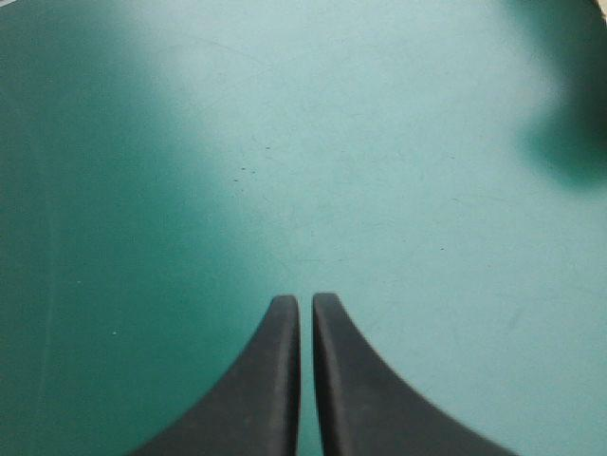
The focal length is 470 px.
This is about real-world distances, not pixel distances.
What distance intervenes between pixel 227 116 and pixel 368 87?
0.450 ft

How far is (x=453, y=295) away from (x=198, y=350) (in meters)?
0.18

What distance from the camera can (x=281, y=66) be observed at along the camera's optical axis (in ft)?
1.57

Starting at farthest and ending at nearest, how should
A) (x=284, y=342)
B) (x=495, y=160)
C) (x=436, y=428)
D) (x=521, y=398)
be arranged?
(x=495, y=160) > (x=521, y=398) > (x=284, y=342) > (x=436, y=428)

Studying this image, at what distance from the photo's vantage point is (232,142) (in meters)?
0.43

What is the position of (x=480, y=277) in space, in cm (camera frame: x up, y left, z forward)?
(-5.1, -12.4, 32.6)

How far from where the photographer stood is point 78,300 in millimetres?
370

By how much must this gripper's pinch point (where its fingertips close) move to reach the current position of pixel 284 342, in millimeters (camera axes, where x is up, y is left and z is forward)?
(5, 5, -29)

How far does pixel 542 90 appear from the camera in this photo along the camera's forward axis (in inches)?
15.93

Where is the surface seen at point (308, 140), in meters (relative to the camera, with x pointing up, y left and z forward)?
(0.058, -0.008, 0.419)

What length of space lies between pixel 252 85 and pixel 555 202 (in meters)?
0.29

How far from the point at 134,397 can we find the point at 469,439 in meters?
0.31

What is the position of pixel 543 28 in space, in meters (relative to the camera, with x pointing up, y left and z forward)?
(0.165, -0.228, 0.444)

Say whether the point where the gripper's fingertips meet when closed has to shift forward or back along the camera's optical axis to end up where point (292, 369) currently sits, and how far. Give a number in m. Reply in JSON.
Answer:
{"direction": "back", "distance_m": 0.026}

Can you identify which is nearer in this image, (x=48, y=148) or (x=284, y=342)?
(x=284, y=342)

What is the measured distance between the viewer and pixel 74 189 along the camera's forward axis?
1.423 feet

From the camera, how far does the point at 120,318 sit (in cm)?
35.6

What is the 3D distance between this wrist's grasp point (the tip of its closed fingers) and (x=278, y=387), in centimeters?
4.4

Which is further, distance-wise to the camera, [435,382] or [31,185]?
[31,185]

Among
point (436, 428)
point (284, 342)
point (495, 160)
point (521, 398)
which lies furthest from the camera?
point (495, 160)

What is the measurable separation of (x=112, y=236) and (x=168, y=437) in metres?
0.36

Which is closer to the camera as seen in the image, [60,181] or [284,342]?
[284,342]

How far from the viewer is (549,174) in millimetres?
360

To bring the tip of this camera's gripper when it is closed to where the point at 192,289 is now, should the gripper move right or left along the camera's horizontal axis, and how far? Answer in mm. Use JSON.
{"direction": "left", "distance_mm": 84}

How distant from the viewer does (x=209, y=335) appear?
0.34 m

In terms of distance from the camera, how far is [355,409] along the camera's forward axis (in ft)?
0.23

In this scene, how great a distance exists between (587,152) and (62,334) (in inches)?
16.66
